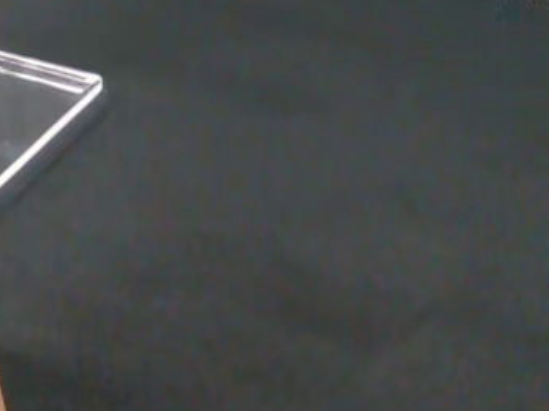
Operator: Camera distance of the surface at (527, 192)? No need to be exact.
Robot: It's 15 inches away.
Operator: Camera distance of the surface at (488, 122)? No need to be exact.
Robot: It's 17 inches away.
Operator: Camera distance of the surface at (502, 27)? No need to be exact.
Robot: It's 19 inches away.
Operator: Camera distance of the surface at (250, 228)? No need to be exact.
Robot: It's 14 inches away.
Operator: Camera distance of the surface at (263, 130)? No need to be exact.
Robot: It's 16 inches away.
